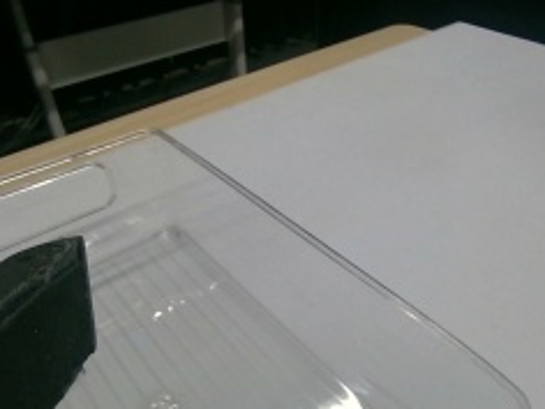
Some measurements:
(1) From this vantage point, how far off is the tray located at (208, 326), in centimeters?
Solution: 28.9cm.
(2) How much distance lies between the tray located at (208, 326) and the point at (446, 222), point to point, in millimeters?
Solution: 185mm.
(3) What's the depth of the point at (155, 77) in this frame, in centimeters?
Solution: 215.9cm.
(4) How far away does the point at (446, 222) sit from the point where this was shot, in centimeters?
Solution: 35.7cm.
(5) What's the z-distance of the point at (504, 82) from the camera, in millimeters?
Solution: 547mm.
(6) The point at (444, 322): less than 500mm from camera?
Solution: Yes.
